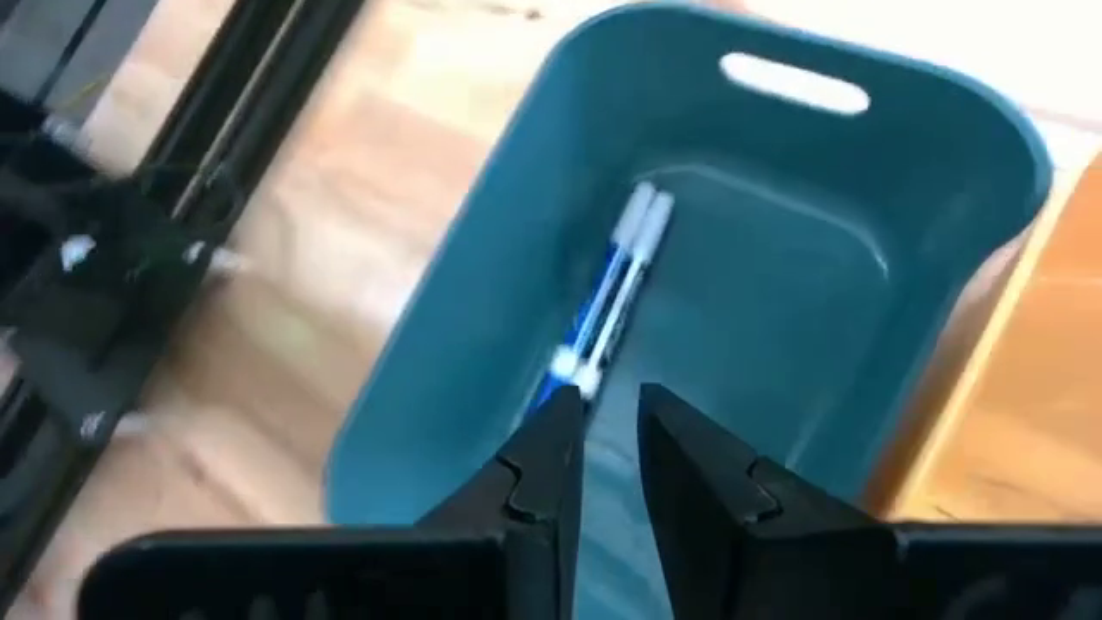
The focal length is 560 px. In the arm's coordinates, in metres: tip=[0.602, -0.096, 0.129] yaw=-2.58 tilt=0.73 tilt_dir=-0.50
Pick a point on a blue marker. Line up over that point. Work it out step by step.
Blue marker: at (596, 303)
Going straight down, the gripper lands at: (708, 435)
Offset right in the image ≈ -0.039 m
Offset up in the image ≈ 0.053 m
Image right, in the arm's axes = (cos(yaw), sin(yaw)) = (cos(-2.58), sin(-2.58)) = (-0.846, -0.533)
Image up, in the arm's axes = (-sin(yaw), cos(yaw)) = (0.533, -0.846)
Move = offset right × image right + offset up × image up = -0.039 × (-0.846, -0.533) + 0.053 × (0.533, -0.846) = (0.061, -0.024) m
New position = tip + move = (0.602, -0.096) + (0.061, -0.024) = (0.663, -0.120) m
Distance to move = √(0.061² + (-0.024)²) = 0.066 m
Lined up already (within 0.02 m)? 0.066 ≥ 0.02, so no
